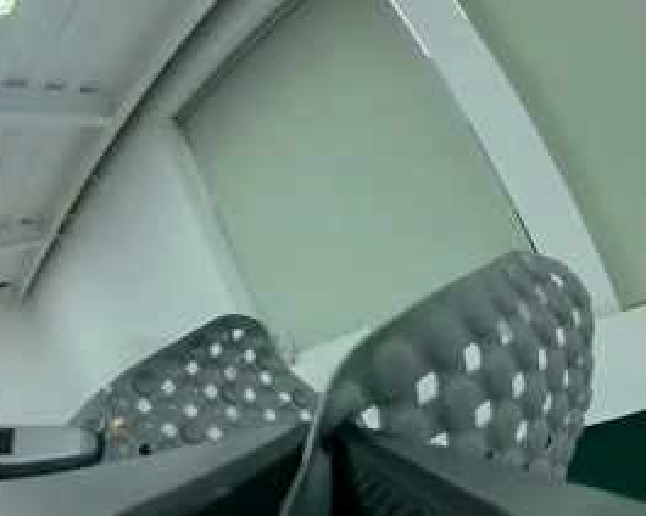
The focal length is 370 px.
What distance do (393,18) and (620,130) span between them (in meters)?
1.10

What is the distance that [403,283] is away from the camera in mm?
1703

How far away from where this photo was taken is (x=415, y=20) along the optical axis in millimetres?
1321

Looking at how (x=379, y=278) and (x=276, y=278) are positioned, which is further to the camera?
(x=276, y=278)

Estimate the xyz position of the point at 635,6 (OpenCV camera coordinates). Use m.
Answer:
(1.202, -0.975, 0.971)

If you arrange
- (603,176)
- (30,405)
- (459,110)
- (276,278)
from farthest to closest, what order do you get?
(30,405), (276,278), (459,110), (603,176)

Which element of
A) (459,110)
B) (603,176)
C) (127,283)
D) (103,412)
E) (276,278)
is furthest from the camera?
(127,283)

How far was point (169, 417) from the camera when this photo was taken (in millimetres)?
263

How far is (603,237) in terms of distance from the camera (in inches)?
48.21

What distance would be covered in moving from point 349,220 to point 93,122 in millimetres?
1805

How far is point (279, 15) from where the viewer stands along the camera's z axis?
178.6 cm

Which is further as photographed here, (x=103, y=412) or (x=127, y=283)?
(x=127, y=283)

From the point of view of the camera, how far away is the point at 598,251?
4.082 ft

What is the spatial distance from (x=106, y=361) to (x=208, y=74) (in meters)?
2.76

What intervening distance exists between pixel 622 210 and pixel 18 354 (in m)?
5.98

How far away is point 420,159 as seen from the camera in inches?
61.57

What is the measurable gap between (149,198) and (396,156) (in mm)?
1682

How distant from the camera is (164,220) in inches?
90.67

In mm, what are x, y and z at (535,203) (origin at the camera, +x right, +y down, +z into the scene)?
(778, -200, 1223)

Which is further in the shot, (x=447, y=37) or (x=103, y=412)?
(x=447, y=37)

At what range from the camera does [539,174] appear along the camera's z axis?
1.20m

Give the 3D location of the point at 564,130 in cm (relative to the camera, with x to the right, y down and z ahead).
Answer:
(94.5, -50.1, 123.3)

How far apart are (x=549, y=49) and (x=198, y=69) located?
183.9 centimetres
